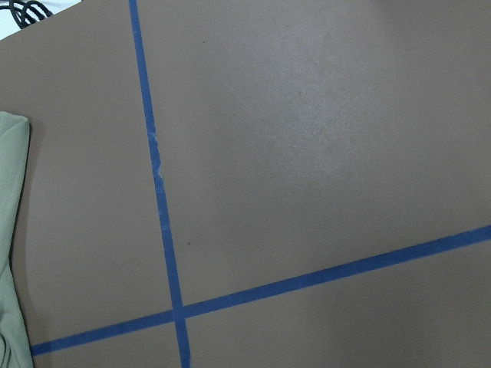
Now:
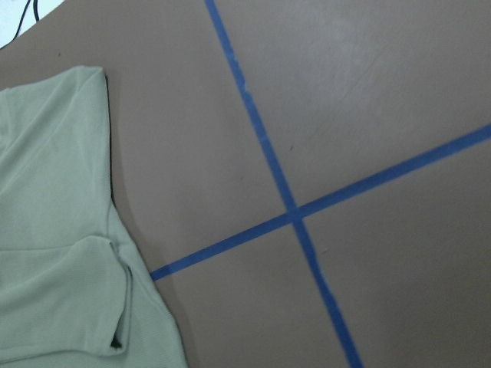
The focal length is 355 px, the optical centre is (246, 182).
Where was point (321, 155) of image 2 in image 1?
[214, 257]
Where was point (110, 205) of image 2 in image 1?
[4, 267]
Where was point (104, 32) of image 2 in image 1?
[39, 80]
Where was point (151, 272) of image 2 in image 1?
[32, 346]
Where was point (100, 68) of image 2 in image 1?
[26, 118]
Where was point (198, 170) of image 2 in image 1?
[98, 246]
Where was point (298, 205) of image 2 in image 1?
[183, 304]
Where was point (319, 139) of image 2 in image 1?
[215, 241]
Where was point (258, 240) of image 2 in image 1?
[140, 333]
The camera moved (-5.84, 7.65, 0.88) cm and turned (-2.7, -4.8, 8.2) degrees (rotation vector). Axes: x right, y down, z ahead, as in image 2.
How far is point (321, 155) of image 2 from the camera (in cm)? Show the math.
Same point in image 1: (214, 257)
Lens distortion: small
Without the rotation = (214, 257) rotated by (2.7, 4.8, -8.2) degrees = (254, 241)
Disparity in y = 241 − 155 = 86 px
Pixels from centre = 241 − 182 = 59 px
Depth = (focal length × move down − pixels from centre × move ahead) / disparity = (355 × 7.65 − 59 × 0.88) / 86 = (2715.75 − 51.92) / 86 = 2663.83 / 86 = 31.0 cm
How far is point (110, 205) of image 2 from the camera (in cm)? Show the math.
Same point in image 1: (4, 267)
Lens distortion: small
Without the rotation = (4, 267) rotated by (2.7, 4.8, -8.2) degrees = (60, 275)
Disparity in y = 275 − 205 = 70 px
Pixels from centre = 275 − 182 = 93 px
Depth = (focal length × move down − pixels from centre × move ahead) / disparity = (355 × 7.65 − 93 × 0.88) / 70 = (2715.75 − 81.84) / 70 = 2633.91 / 70 = 37.6 cm
